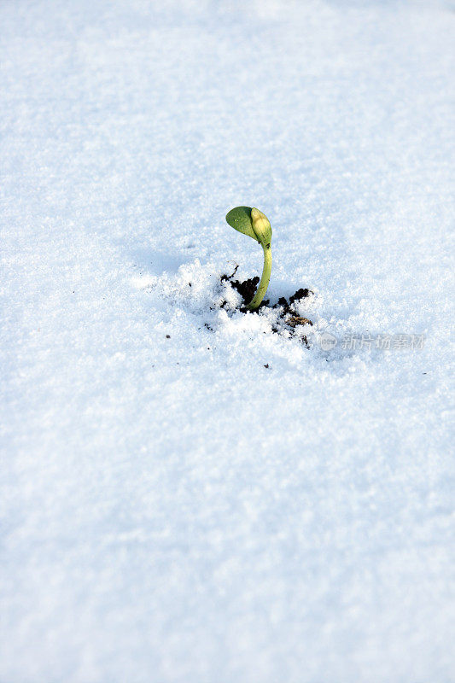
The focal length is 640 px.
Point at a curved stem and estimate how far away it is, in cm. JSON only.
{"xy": [263, 279], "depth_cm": 39.9}
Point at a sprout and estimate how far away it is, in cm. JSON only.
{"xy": [259, 234], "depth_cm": 37.0}
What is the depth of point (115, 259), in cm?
45.1
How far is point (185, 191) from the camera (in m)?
0.517
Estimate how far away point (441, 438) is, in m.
0.365
